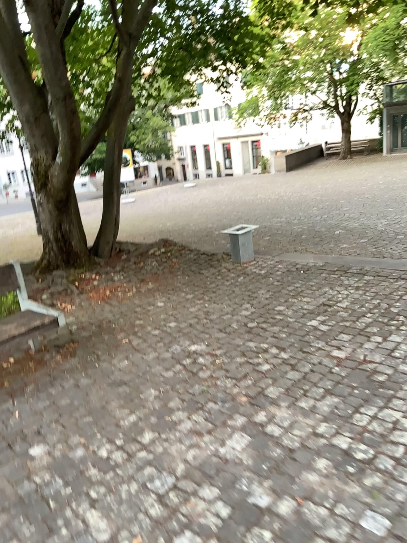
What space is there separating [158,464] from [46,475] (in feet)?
1.81

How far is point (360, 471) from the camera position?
6.41ft

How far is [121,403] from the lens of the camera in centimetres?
273

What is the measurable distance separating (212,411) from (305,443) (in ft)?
1.86

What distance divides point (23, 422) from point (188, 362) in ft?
3.60

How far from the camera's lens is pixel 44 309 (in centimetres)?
321

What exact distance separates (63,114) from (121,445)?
339 cm

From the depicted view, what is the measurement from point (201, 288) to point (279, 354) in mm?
1750

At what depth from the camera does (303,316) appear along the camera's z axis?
366 cm

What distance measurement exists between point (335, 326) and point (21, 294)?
2408 millimetres

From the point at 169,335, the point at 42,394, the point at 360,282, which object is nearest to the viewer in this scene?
the point at 42,394

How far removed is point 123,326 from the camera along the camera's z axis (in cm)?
393

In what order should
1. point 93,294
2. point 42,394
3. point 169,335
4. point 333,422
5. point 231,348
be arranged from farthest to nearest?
point 93,294, point 169,335, point 231,348, point 42,394, point 333,422

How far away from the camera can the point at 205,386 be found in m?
2.79

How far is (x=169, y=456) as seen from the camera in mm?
2199

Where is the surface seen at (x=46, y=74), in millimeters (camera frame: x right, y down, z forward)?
(-1522, -1887, 4359)

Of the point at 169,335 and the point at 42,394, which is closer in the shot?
the point at 42,394

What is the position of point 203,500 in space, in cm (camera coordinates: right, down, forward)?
(0, 97, 190)

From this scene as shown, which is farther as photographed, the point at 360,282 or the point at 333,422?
the point at 360,282

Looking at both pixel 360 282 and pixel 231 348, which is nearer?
pixel 231 348

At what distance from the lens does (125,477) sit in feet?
6.88

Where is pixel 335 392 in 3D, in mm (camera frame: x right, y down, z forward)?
(731, 686, 2529)

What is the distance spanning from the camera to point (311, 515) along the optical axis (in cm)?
176
